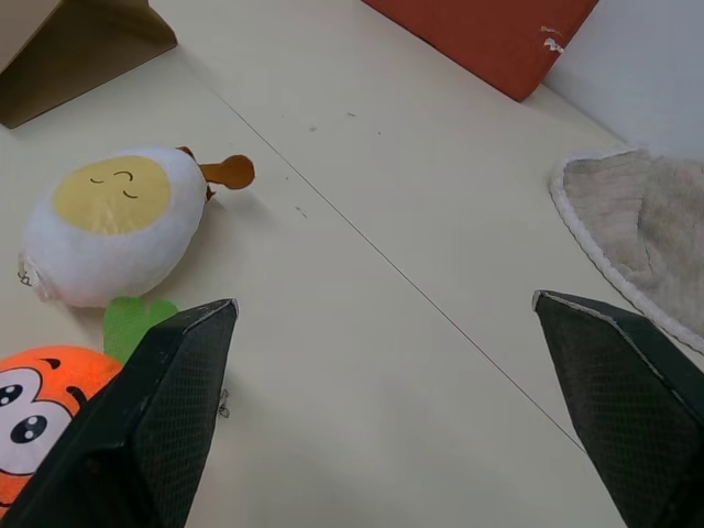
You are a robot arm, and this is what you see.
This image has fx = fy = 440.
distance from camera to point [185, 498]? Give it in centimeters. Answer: 7.0cm
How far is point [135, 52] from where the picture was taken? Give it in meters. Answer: 0.330m
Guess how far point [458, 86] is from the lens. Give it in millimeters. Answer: 491mm
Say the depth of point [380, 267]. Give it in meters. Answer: 0.290m
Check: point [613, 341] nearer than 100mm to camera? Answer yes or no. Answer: yes
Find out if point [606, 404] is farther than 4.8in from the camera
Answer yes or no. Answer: no
